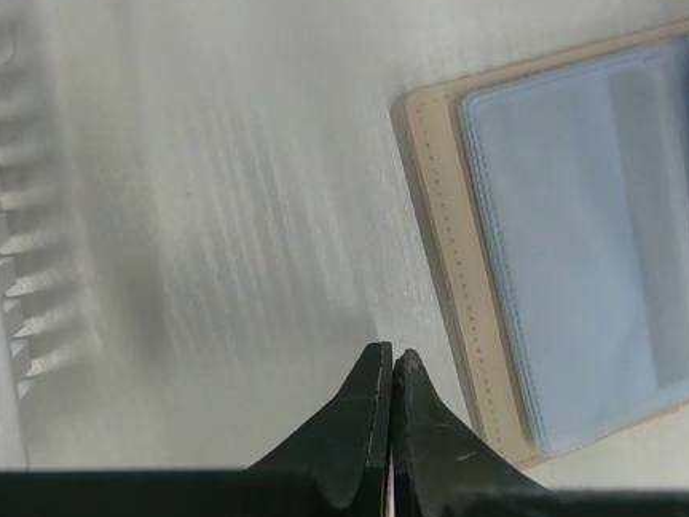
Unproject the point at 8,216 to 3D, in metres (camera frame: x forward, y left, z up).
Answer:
(0.143, 0.074, 0.009)

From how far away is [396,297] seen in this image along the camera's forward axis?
15.8 centimetres

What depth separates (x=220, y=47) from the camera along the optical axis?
14.4 cm

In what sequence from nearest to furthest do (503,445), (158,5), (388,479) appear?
(388,479)
(158,5)
(503,445)

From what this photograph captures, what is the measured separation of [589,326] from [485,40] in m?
0.08

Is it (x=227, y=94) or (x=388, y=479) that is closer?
(x=388, y=479)

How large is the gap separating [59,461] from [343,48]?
0.12 metres

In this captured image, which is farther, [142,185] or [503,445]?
[503,445]

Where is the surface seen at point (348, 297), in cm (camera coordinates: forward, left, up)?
(15.6, -0.1, -1.0)

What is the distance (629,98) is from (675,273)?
0.158ft

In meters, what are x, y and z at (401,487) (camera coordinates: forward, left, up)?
(0.072, -0.007, -0.027)

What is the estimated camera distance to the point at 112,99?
0.14 m

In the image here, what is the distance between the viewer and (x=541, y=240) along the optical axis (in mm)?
159

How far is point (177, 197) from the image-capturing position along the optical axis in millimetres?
147

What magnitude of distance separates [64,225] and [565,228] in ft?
0.40

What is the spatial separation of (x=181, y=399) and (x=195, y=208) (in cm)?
4.7

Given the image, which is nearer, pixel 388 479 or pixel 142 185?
pixel 388 479

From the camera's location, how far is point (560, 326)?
0.16 meters

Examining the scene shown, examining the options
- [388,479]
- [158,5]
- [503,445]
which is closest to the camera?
[388,479]

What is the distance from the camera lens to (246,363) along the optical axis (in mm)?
155

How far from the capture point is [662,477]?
0.18 meters

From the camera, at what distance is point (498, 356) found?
0.16 metres
